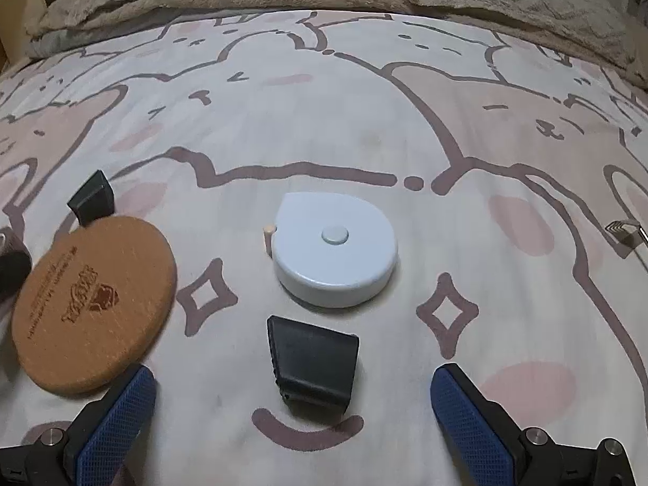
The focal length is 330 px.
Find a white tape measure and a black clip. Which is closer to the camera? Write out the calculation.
White tape measure: pixel (334, 248), depth ≈ 12.6 cm
Black clip: pixel (312, 364), depth ≈ 9.3 cm
Comparison: 9.3 < 12.6
Closer to the camera: black clip
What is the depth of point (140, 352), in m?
0.11
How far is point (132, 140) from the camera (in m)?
0.22
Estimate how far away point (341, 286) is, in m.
0.12
